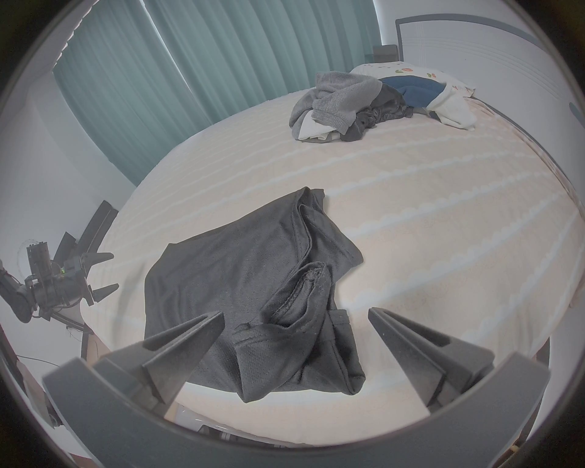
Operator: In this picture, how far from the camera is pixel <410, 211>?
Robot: 16.9 centimetres
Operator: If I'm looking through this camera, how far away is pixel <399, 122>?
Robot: 29.5 centimetres
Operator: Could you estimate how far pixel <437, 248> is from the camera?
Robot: 13.5 centimetres
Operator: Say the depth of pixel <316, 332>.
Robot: 11.7 centimetres
